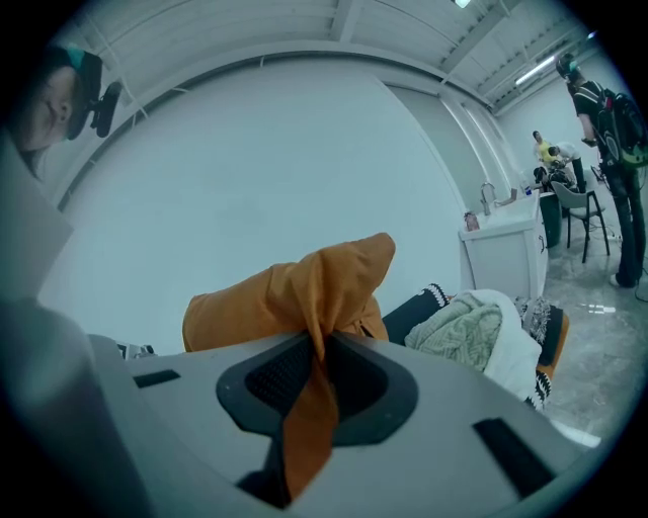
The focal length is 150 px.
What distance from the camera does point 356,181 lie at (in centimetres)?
74.8

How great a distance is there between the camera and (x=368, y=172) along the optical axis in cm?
76.6

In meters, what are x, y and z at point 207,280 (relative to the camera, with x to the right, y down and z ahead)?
(-0.537, 0.112, 0.594)

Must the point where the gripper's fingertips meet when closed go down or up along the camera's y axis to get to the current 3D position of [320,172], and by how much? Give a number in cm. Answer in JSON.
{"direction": "up", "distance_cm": 47.9}

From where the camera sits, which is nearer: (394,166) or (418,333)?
(418,333)

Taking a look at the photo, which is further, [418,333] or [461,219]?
[461,219]

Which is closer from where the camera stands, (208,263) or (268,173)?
(208,263)

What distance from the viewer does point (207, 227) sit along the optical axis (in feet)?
2.00

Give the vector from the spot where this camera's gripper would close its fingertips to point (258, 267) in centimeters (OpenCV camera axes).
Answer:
(-28.2, -0.4, 53.2)

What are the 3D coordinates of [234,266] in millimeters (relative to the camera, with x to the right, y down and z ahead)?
(-401, 46, 621)

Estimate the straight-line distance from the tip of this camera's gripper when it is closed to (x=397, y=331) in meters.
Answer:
0.71

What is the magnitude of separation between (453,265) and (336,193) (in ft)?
2.87

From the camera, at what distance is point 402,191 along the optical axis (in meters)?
0.80

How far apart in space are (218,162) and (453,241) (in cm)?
148.9

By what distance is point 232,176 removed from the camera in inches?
25.32

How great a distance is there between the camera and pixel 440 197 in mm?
856

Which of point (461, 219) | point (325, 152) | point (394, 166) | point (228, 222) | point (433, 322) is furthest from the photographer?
point (461, 219)

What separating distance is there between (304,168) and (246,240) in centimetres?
45.1

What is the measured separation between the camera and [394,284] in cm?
74.2

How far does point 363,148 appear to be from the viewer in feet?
2.55

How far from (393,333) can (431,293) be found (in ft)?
1.02

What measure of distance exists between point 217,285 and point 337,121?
1.13 metres

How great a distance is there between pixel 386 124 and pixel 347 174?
1.925 ft

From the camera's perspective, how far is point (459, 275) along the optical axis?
0.84 m

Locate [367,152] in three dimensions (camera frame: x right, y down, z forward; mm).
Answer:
(247, -610, 778)

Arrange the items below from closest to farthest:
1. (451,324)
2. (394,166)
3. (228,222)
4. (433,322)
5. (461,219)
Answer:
(451,324), (433,322), (228,222), (394,166), (461,219)

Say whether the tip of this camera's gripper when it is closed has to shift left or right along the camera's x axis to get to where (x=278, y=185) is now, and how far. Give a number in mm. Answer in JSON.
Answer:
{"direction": "left", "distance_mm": 213}
